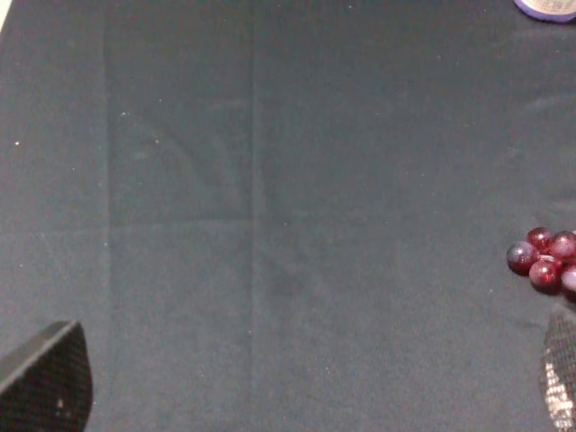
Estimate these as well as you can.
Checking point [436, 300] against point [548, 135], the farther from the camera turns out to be point [548, 135].
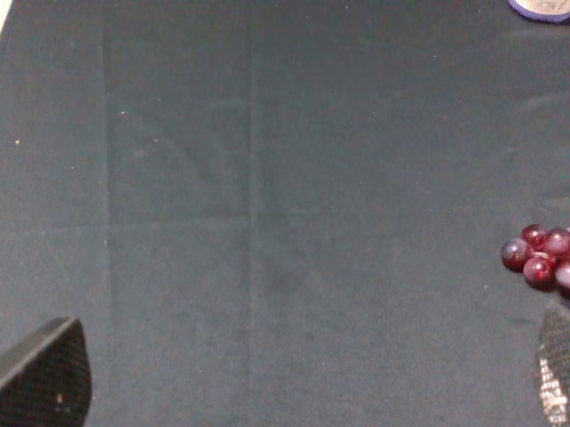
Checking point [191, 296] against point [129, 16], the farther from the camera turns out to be point [129, 16].
